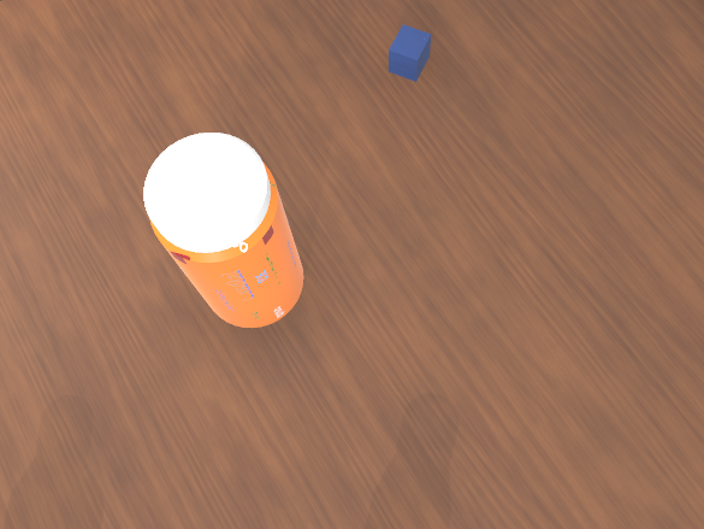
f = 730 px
Operator: Estimate how far from the lens the block seen at (x=409, y=52) is.
Robot: about 54.8 cm
Operator: Quick one: depth of the jar seen at (x=225, y=227)?
Robot: about 36.8 cm
Operator: In this picture, how far from the camera is point (x=230, y=225)?
Robot: about 36.8 cm
Operator: Could you estimate how far point (x=60, y=501) is from the camera?
Robot: about 47.1 cm
Operator: Need to know the nearer one: point (x=176, y=206) or point (x=6, y=172).
Robot: point (x=176, y=206)
